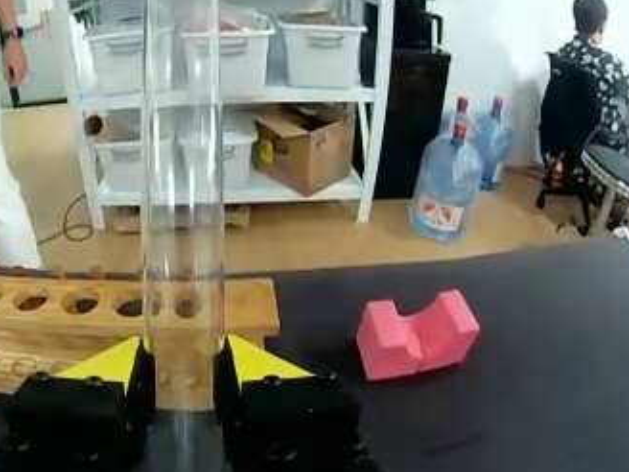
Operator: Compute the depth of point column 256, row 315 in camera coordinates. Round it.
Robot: 20 cm
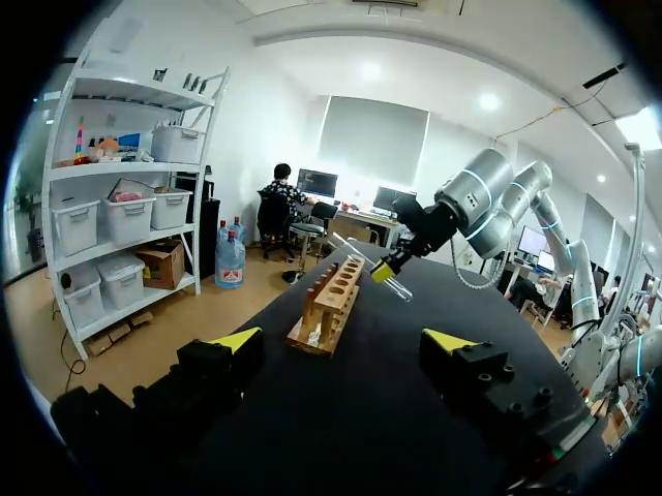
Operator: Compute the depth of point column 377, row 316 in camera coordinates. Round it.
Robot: 41 cm
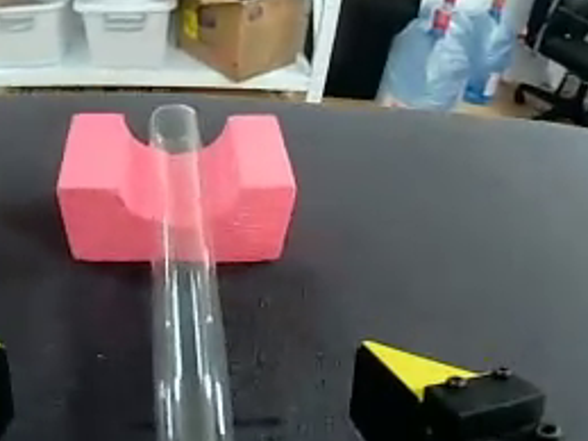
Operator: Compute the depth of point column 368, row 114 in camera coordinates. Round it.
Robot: 28 cm
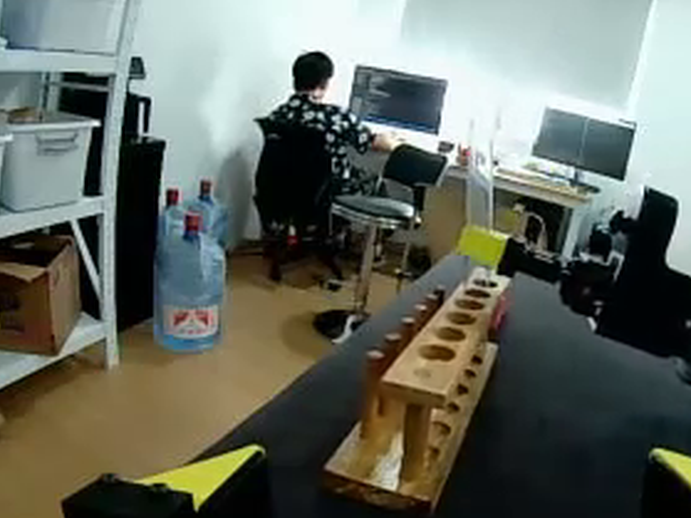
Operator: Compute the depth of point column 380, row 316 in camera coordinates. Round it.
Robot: 56 cm
